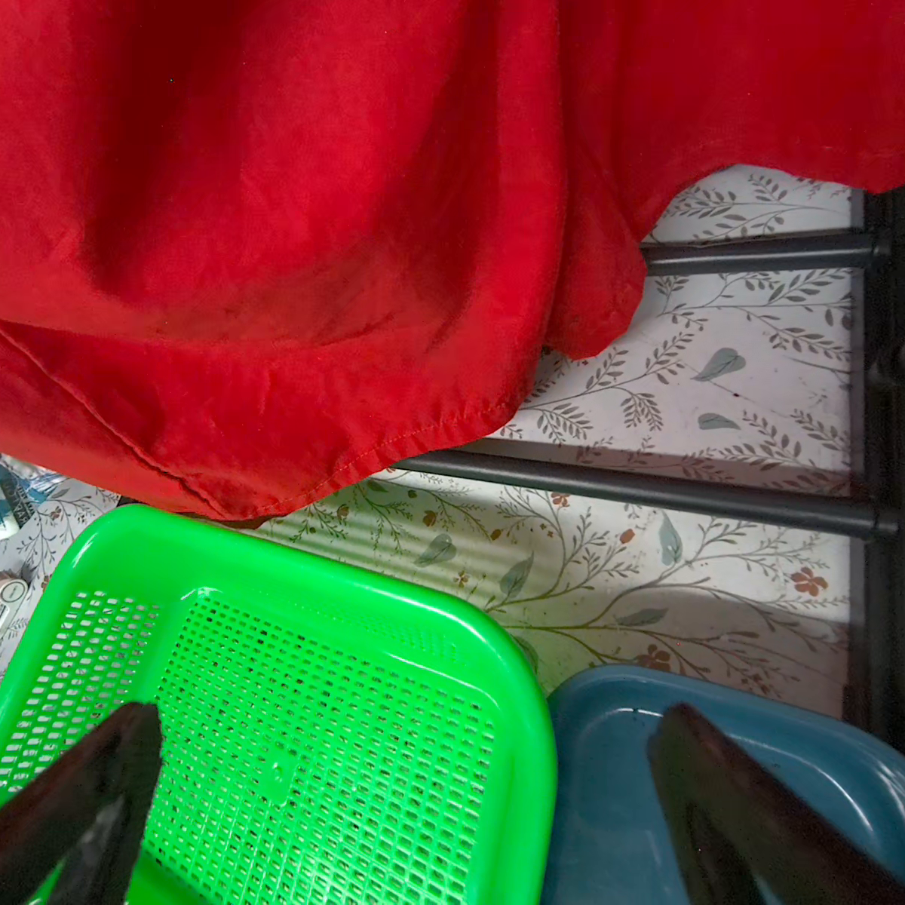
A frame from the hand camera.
TCP line-up move for the green perforated plastic tray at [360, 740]	Left: 4 cm, then down: 23 cm.
the green perforated plastic tray depth along approach from the fingertips	16 cm.
